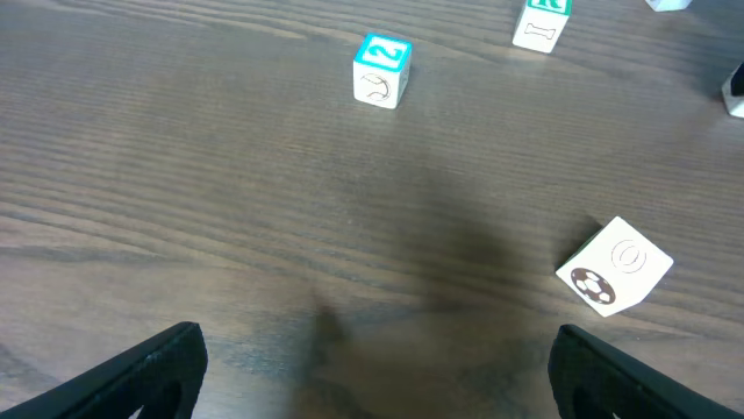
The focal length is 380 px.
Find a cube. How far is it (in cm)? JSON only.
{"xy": [384, 56], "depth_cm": 22.5}
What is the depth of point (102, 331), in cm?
17.5
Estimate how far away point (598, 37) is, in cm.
28.9
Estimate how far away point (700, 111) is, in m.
0.254
